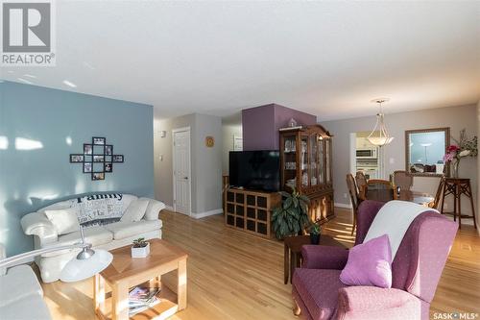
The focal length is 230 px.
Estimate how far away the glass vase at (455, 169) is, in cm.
434.8
